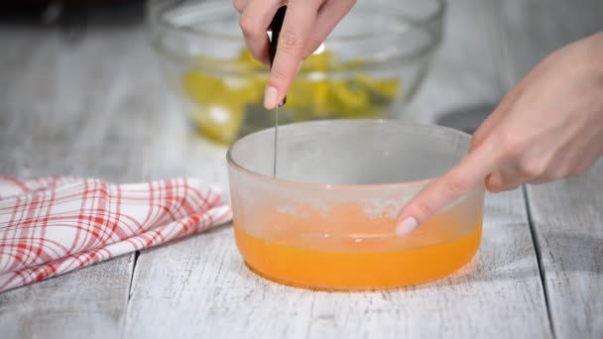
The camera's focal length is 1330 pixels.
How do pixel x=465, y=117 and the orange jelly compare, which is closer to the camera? the orange jelly
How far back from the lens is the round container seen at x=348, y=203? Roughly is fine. 883 mm
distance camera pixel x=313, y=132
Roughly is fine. 1015 mm
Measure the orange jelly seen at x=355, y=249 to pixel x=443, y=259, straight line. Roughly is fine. 64 mm
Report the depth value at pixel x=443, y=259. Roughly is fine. 905 mm
